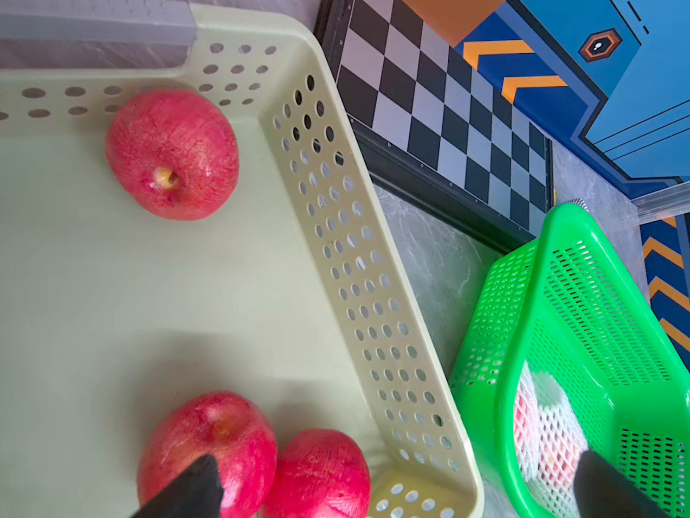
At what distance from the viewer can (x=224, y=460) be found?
0.165 m

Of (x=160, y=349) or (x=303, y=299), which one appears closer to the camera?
(x=160, y=349)

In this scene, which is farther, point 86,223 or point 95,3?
point 86,223

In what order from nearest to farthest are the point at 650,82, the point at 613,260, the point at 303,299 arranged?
the point at 303,299, the point at 613,260, the point at 650,82

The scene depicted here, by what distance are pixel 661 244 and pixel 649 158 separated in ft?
0.673

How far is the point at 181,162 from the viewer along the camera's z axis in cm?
19.2

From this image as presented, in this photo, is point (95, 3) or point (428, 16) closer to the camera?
point (95, 3)

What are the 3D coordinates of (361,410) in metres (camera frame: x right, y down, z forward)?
(0.014, 0.106, 0.270)

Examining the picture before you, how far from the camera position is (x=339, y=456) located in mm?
200

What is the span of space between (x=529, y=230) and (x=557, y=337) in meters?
0.145

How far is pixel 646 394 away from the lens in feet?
1.389

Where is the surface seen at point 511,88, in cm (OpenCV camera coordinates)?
(23.9, -22.8, 49.3)

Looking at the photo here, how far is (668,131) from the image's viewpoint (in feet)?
1.707

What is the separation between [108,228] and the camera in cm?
21.9

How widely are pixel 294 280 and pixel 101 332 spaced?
0.108 m

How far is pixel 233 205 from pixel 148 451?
139 millimetres

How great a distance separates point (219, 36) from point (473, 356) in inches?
10.49

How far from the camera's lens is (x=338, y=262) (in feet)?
0.828

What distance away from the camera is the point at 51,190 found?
21.1 centimetres

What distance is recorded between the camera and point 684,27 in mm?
371

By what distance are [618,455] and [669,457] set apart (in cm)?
5.6

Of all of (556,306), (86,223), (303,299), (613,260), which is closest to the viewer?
(86,223)

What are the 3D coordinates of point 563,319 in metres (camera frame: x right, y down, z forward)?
(0.271, 0.070, 0.411)
